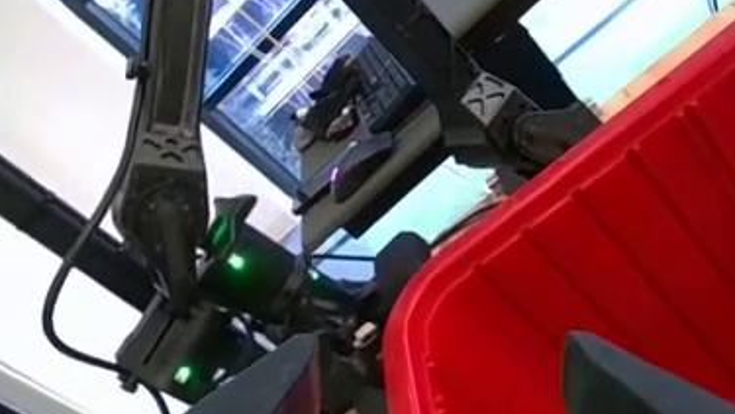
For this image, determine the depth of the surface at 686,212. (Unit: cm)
32.7 cm
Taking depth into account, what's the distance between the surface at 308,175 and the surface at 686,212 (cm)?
85.0 cm
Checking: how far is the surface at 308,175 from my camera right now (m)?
1.132 m
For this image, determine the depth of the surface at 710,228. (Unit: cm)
33.0 cm
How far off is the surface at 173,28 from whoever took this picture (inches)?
16.9 in
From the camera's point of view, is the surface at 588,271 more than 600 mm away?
no
